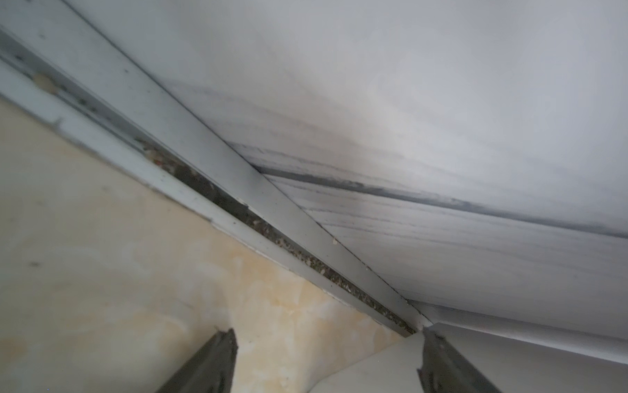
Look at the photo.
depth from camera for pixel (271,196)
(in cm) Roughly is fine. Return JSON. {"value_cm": 12}
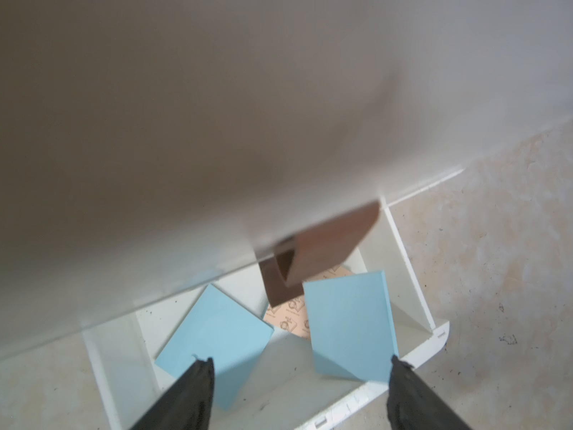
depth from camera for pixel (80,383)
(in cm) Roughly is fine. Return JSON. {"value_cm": 20}
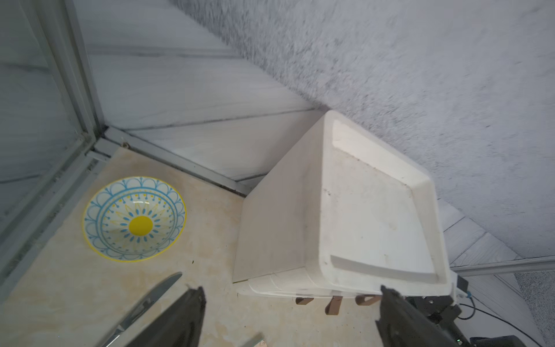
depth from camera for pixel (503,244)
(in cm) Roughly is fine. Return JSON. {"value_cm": 56}
